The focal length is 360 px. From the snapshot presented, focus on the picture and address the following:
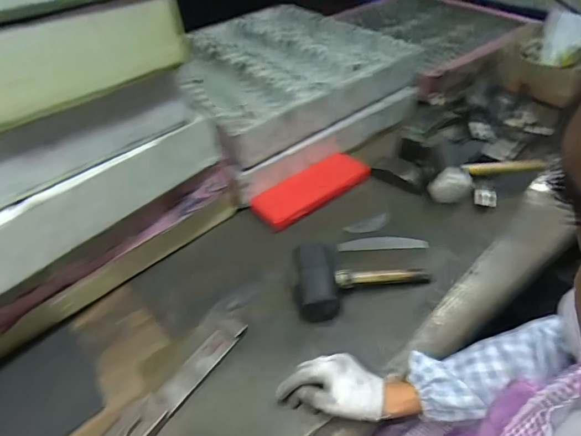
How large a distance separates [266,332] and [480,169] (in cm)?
54.6

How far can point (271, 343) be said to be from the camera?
1.771 ft

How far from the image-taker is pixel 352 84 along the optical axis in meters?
0.774

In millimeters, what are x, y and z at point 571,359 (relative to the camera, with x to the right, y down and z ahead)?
(295, 148, 380)

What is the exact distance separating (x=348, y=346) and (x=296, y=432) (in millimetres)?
140

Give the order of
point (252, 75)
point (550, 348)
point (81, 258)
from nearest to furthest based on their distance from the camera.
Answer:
point (550, 348) → point (81, 258) → point (252, 75)

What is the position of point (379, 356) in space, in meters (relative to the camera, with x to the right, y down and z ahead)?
(0.134, 0.208, 0.543)

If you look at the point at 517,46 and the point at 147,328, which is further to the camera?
the point at 517,46

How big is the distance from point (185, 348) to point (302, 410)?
19.6 centimetres

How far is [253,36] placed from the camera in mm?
962

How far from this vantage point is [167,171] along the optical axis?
21.29 inches

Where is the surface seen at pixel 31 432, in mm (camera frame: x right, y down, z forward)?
(-338, 281, 473)

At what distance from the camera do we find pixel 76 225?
46.5 centimetres

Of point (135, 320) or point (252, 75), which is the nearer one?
point (135, 320)

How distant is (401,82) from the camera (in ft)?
2.952

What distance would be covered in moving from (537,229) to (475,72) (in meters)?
0.628

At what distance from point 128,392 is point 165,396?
0.068 meters

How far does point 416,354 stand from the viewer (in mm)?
459

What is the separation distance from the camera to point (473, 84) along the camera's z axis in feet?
3.607

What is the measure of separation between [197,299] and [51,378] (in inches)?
8.88

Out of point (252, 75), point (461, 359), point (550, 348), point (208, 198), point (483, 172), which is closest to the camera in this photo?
point (550, 348)

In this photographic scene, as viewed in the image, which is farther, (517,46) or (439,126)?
(517,46)

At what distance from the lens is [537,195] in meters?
0.725
